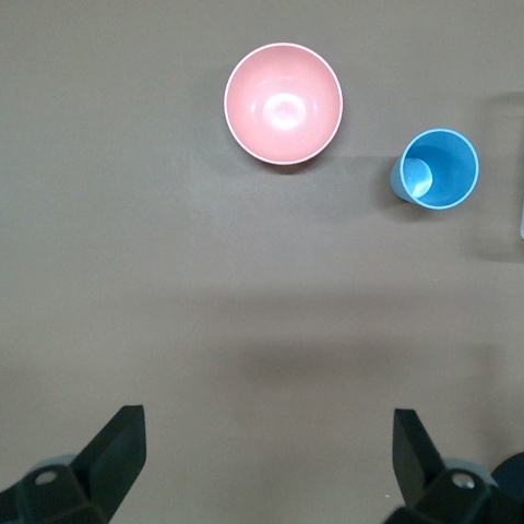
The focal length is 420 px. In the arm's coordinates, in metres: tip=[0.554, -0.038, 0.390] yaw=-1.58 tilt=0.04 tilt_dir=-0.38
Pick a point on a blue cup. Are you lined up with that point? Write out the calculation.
Blue cup: at (435, 174)
Where the gripper would land: (285, 287)
Offset right in the image ≈ 0.192 m
Offset up in the image ≈ 0.142 m
Image right, in the arm's axes = (cos(yaw), sin(yaw)) = (cos(-1.58), sin(-1.58)) = (-0.009, -1.000)
Image up, in the arm's axes = (-sin(yaw), cos(yaw)) = (1.000, -0.009)
Move = offset right × image right + offset up × image up = 0.192 × (-0.009, -1.000) + 0.142 × (1.000, -0.009) = (0.140, -0.193) m
Goal = tip + move = (0.554, -0.038) + (0.140, -0.193) = (0.694, -0.231) m
Length of the move = √(0.140² + (-0.193)²) = 0.238 m
Lined up (within 0.02 m)? 0.238 ≥ 0.02, so no
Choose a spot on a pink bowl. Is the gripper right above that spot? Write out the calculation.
Pink bowl: at (282, 90)
Where the gripper would land: (285, 287)
Offset right in the image ≈ 0.001 m
Offset up in the image ≈ 0.246 m
Image right, in the arm's axes = (cos(yaw), sin(yaw)) = (cos(-1.58), sin(-1.58)) = (-0.009, -1.000)
Image up, in the arm's axes = (-sin(yaw), cos(yaw)) = (1.000, -0.009)
Move = offset right × image right + offset up × image up = 0.001 × (-0.009, -1.000) + 0.246 × (1.000, -0.009) = (0.246, -0.003) m
Goal = tip + move = (0.554, -0.038) + (0.246, -0.003) = (0.800, -0.041) m
Length of the move = √(0.246² + (-0.003)²) = 0.246 m
Lined up (within 0.02 m)? 0.246 ≥ 0.02, so no
